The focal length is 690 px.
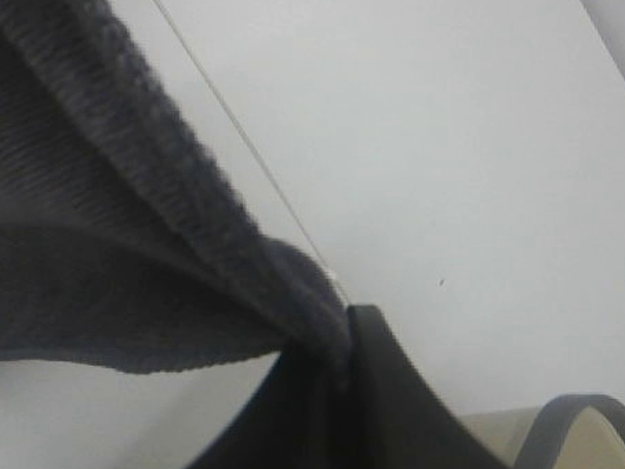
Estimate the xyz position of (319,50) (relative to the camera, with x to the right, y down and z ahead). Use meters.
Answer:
(0.005, -0.148, 0.546)

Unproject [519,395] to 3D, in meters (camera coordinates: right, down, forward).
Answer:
(0.182, 0.140, 0.615)

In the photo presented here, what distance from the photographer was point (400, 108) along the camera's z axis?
0.59m

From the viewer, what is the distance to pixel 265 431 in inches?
3.22

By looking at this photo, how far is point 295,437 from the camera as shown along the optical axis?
0.261 ft

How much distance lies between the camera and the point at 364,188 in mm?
551

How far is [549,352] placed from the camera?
653 millimetres

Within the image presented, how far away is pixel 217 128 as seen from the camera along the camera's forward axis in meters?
0.48

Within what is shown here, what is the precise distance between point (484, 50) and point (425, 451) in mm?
668

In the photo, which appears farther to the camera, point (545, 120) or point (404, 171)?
point (545, 120)

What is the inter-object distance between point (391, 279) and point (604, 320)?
30.0cm

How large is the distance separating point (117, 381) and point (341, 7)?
346 millimetres

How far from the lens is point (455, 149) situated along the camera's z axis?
628mm

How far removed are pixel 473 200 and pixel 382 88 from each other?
137mm

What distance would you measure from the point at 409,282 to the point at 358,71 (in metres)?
0.18

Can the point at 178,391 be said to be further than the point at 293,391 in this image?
Yes

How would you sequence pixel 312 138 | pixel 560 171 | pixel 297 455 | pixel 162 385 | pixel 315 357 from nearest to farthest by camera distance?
pixel 297 455 → pixel 315 357 → pixel 162 385 → pixel 312 138 → pixel 560 171

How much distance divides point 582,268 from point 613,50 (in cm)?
29.7

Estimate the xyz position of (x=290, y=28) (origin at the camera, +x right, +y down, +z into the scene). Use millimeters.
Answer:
(-17, -162, 532)

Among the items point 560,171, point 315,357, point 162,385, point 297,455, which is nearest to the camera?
point 297,455

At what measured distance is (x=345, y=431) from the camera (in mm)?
106

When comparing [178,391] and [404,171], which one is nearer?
[178,391]

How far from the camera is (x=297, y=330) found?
105 millimetres
